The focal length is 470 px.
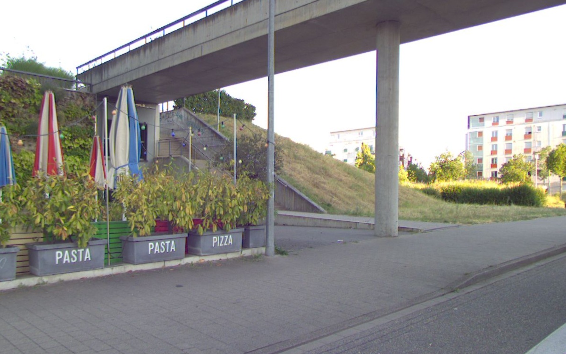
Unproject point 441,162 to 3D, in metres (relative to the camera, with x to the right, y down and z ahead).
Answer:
(23.81, -2.12, 75.03)

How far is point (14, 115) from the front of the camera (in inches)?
713

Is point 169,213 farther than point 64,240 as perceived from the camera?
Yes

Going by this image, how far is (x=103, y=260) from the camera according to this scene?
699 cm

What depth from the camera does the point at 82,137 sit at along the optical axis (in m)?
20.2

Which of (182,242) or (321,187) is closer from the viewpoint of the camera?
(182,242)

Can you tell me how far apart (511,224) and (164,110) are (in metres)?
19.8

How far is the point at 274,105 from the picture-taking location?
904cm

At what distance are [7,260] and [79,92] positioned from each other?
1636cm

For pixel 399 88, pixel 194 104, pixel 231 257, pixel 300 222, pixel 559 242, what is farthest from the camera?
pixel 194 104

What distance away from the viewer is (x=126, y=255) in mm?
7229

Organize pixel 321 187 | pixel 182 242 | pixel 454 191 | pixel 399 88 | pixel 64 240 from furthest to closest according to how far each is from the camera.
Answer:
pixel 454 191 → pixel 321 187 → pixel 399 88 → pixel 182 242 → pixel 64 240

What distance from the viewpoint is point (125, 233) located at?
742 cm

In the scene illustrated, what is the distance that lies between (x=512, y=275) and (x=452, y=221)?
30.8 feet

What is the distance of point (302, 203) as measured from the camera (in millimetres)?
20978

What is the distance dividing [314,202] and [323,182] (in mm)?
4048

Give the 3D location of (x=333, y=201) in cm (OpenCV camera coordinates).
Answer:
(226, 109, 2190)

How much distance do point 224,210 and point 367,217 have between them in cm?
1028

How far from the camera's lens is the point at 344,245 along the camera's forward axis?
34.2ft

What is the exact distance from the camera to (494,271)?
26.7 feet

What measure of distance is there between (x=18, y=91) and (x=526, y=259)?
1822 cm

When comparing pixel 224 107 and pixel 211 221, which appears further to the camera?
pixel 224 107

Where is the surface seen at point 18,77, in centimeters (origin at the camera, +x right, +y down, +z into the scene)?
(-1077, -394, 1801)
